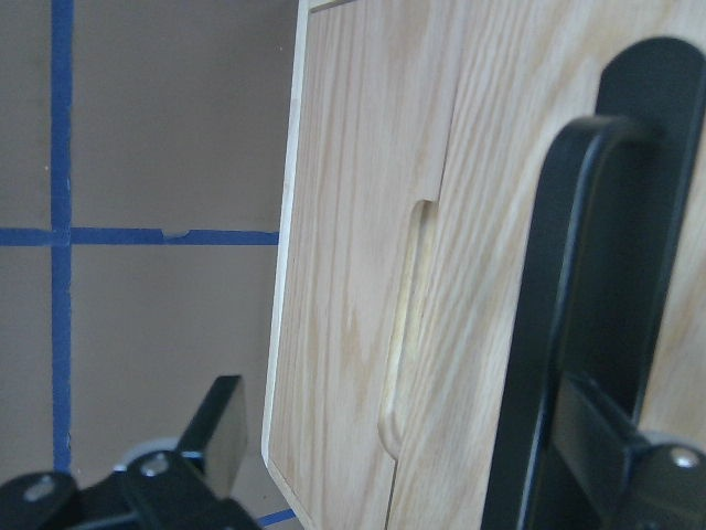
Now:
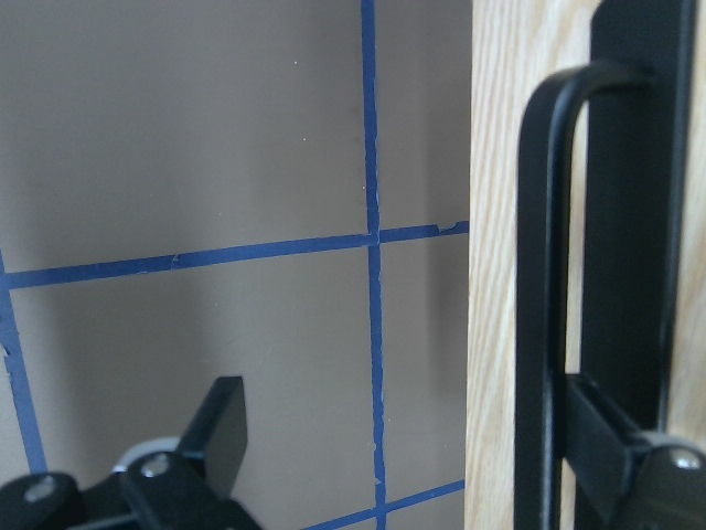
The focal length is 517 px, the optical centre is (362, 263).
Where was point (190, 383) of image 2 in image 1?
out of view
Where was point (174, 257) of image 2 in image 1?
out of view
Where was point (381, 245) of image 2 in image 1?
[72, 247]
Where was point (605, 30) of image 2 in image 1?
moved
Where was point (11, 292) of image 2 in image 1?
out of view
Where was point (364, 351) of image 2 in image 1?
[41, 382]
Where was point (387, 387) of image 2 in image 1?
[77, 428]
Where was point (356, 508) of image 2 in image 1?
out of view
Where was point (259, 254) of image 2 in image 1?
out of view
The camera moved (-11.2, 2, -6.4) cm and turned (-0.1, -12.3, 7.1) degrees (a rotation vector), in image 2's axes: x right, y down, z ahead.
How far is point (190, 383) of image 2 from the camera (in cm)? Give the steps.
In image 1: out of view, so can't triangulate
Depth by eye ≈ 35.6 cm
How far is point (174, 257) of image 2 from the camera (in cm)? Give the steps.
In image 1: out of view, so can't triangulate
Depth by eye ≈ 33.4 cm
